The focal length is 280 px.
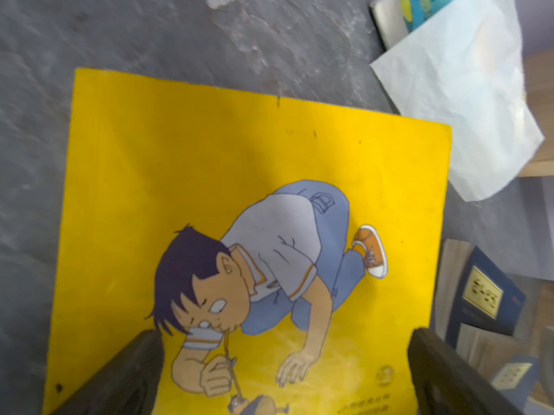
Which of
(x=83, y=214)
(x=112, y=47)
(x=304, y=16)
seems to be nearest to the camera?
(x=83, y=214)

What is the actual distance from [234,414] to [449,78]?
0.203 m

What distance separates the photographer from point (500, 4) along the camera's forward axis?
152 millimetres

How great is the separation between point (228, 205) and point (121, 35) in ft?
0.245

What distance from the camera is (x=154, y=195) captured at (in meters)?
0.085

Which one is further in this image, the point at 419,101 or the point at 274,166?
the point at 419,101

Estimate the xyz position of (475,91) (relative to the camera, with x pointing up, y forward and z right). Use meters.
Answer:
(0.070, 0.174, 0.128)

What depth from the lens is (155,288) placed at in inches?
3.51

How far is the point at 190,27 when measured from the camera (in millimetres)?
118

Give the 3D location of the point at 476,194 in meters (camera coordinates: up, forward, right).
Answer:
(0.010, 0.221, 0.159)

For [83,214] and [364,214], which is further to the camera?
[364,214]

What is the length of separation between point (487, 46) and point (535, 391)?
1.582 ft

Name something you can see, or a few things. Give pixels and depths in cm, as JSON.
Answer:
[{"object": "yellow book", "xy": [254, 160], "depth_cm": 9.5}]

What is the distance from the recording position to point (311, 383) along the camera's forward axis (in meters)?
0.115

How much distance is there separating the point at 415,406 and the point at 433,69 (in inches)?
6.93

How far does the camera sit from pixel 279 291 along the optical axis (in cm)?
10.4

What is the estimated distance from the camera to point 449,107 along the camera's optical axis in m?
0.183

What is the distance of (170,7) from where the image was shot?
0.368ft
